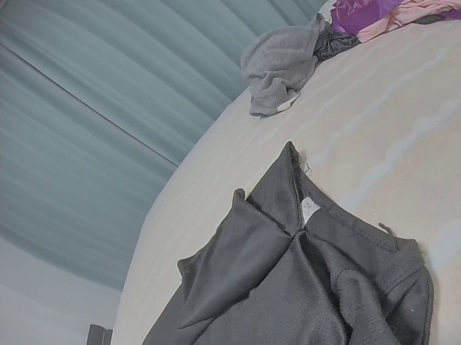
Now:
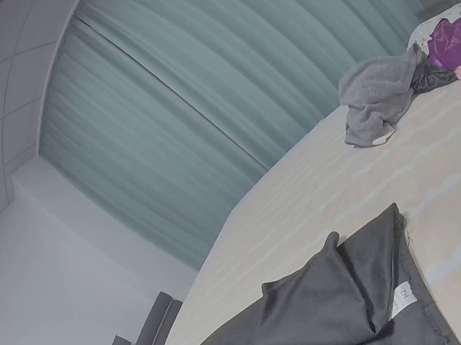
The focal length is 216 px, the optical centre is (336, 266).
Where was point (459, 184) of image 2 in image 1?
[360, 123]
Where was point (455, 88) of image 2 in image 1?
[357, 49]
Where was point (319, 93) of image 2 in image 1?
[227, 80]
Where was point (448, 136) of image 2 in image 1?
[349, 88]
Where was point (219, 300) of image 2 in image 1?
[145, 307]
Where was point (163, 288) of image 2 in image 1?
[93, 320]
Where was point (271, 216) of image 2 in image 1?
[184, 205]
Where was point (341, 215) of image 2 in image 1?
[250, 180]
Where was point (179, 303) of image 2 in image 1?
[110, 331]
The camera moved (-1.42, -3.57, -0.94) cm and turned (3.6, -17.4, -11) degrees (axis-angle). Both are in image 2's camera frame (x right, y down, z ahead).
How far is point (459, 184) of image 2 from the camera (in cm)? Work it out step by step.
Same point in image 1: (360, 123)
Lens distortion: too large to triangulate
Depth by eye ≈ 17.8 cm
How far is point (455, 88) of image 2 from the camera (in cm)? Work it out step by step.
Same point in image 1: (357, 49)
Lens distortion: too large to triangulate
Depth by eye ≈ 28.5 cm
